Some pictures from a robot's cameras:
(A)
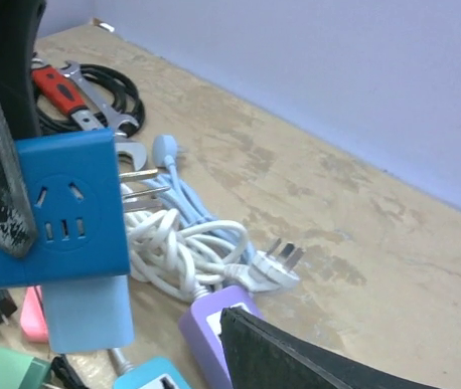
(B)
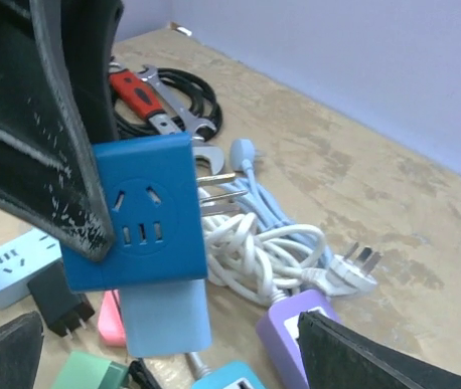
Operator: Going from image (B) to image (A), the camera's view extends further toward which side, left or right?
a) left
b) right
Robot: b) right
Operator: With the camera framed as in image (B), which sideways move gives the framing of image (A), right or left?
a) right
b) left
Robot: a) right
